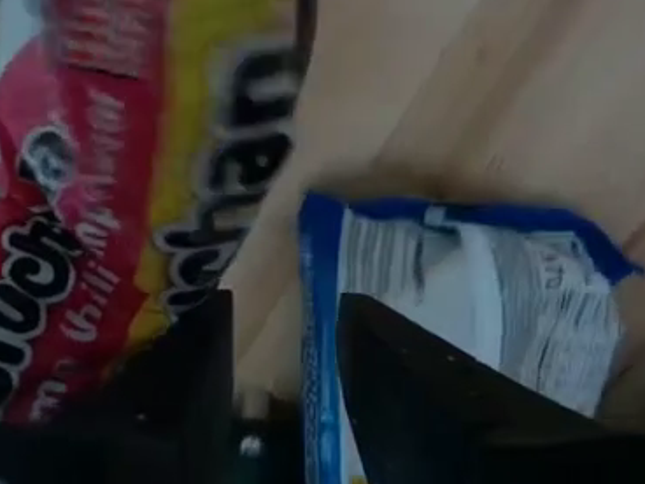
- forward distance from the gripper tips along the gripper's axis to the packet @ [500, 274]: 5.2 centimetres
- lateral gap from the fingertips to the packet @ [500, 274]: 6.5 centimetres to the right
